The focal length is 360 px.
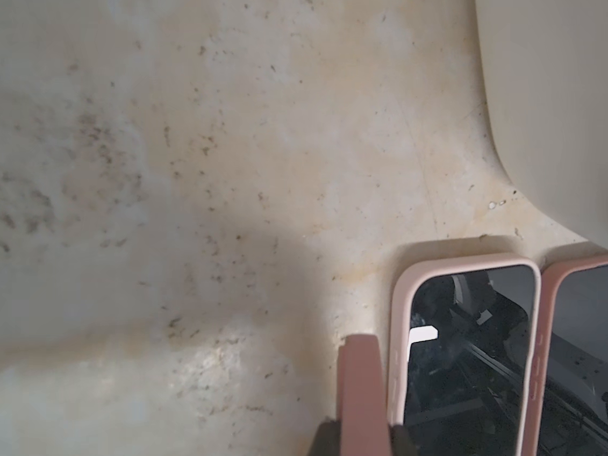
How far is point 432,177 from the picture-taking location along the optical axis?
141mm

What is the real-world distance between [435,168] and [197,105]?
90mm

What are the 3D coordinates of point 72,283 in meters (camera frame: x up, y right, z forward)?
(-0.015, -0.066, 0.114)

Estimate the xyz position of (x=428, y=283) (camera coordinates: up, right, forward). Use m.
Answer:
(-0.021, 0.051, 0.140)

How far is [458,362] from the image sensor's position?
0.152 meters

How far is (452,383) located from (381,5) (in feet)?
0.477

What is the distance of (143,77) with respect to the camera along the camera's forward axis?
0.361ft

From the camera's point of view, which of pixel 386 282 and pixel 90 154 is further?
pixel 386 282

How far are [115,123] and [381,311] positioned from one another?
10.9 cm

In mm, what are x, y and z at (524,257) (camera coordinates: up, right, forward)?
(-13, 101, 153)

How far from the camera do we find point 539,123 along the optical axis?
0.344ft

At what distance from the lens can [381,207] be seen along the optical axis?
137mm

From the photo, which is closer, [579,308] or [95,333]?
[95,333]

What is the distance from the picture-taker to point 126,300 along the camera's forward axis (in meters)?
0.119

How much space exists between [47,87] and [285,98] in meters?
0.063

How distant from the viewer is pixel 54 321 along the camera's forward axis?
0.376 ft

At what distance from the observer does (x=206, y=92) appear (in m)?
0.115

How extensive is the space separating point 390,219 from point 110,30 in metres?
0.103

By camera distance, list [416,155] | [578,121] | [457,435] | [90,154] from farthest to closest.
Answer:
[457,435]
[416,155]
[90,154]
[578,121]

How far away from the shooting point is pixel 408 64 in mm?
129

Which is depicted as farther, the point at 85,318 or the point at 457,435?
the point at 457,435

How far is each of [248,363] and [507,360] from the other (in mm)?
120

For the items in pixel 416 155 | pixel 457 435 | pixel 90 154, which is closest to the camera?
pixel 90 154
